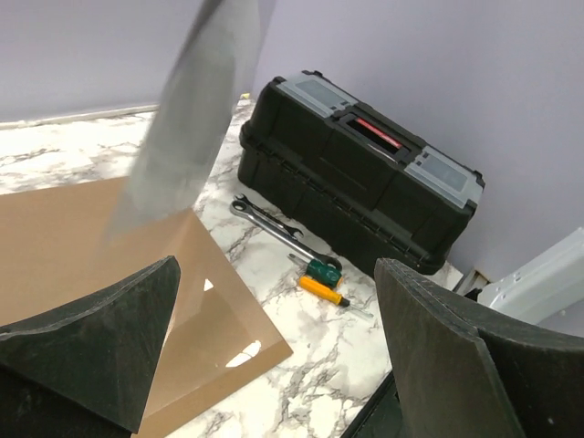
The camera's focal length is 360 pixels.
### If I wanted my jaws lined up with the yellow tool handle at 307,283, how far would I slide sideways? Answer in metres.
right: 0.027 meters

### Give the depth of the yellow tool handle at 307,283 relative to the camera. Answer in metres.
0.578 meters

